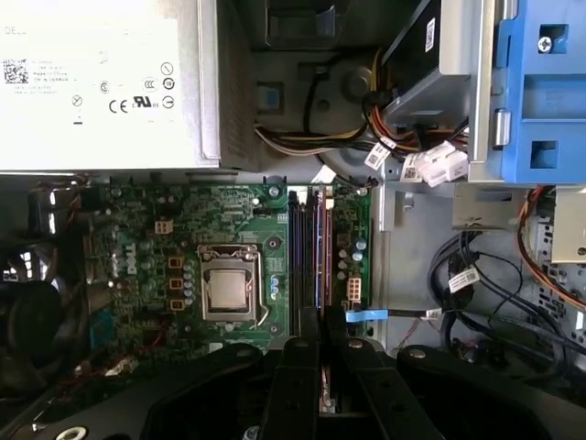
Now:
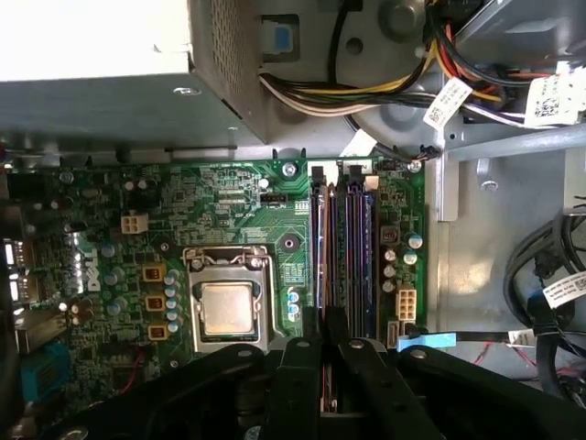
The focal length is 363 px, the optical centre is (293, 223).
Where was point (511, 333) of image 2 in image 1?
[428, 311]
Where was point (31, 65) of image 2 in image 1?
[150, 164]
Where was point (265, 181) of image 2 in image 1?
[257, 200]
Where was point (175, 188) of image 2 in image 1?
[193, 202]
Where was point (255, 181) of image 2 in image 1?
[249, 199]
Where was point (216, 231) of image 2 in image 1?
[221, 233]
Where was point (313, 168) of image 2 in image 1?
[290, 192]
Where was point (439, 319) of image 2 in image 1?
[381, 300]
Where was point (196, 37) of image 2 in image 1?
[223, 152]
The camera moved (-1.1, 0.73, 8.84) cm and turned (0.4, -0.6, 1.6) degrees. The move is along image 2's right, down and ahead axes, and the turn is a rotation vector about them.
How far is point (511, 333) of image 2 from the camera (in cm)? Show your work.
Match in image 1: (428, 311)
Lens distortion: small
Corrected for the turn = (428, 311) rotated by (-0.4, 0.6, -1.6) degrees = (435, 310)
Disparity in x = 435 - 511 = -76 px
Pixels from centre = 435 - 293 = 142 px
Depth = (focal length × move right - pixels from centre × move ahead) / disparity = (363 × (-1.1) - 142 × 8.84) / (-76) = (-399.3 - 1255.28) / (-76) = -1654.58 / (-76) = 21.8 cm
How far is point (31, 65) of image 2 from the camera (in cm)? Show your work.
Match in image 1: (150, 164)
Lens distortion: small
Corrected for the turn = (150, 164) rotated by (-0.4, 0.6, -1.6) degrees = (153, 171)
Disparity in x = 153 - 31 = 122 px
Pixels from centre = 153 - 293 = -140 px
Depth = (focal length × move right - pixels from centre × move ahead) / disparity = (363 × (-1.1) - (-140) × 8.84) / 122 = (-399.3 - (-1237.6)) / 122 = 838.3 / 122 = 6.9 cm
